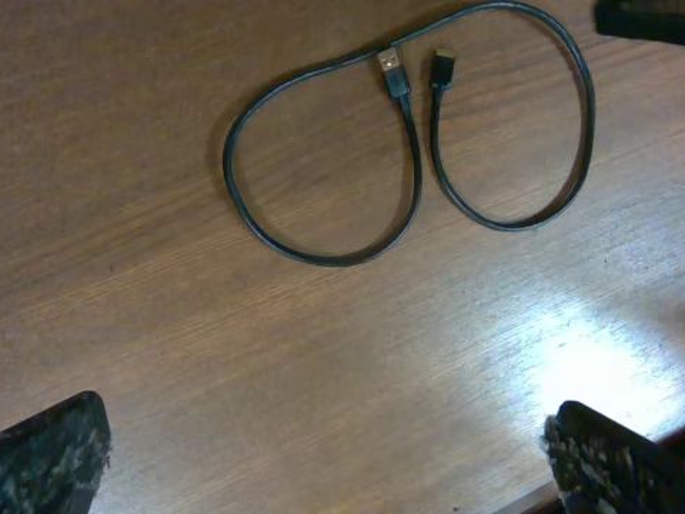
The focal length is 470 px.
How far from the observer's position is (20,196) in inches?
11.31

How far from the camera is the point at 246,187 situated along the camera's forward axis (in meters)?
0.314

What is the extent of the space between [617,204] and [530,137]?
0.094 m

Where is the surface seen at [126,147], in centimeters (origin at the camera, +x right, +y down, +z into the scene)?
(-14.0, -7.0, 29.7)

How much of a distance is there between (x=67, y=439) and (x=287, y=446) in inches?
10.91

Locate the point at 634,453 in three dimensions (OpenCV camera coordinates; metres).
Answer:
(0.047, 0.031, 0.074)

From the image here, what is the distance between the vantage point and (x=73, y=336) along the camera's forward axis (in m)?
0.300

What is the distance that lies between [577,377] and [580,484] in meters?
0.331

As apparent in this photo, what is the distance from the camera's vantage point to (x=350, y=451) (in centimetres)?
34.5

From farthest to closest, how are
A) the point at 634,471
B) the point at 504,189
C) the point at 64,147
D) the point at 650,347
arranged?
the point at 650,347 > the point at 504,189 > the point at 64,147 > the point at 634,471

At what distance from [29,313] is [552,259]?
37.5 centimetres

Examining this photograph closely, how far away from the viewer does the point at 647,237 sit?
38.0 cm

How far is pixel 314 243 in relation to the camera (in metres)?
0.326

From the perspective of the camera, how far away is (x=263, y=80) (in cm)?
31.0

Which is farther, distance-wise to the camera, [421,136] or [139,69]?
[421,136]

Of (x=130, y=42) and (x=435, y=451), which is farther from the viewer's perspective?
(x=435, y=451)

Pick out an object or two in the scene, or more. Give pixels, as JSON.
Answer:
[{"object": "cable", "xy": [308, 256]}]

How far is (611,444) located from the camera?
7.9cm
